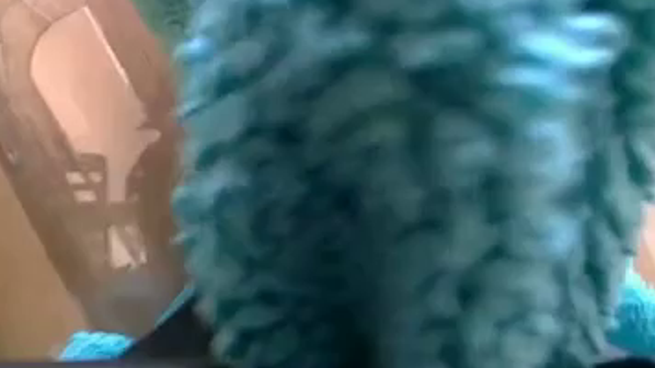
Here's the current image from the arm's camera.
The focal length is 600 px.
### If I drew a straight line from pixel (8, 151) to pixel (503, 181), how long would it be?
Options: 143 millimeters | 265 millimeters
143 millimeters

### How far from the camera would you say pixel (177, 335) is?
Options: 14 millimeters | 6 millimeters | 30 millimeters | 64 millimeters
64 millimeters

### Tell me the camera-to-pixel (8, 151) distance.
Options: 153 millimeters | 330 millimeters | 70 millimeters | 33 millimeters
153 millimeters

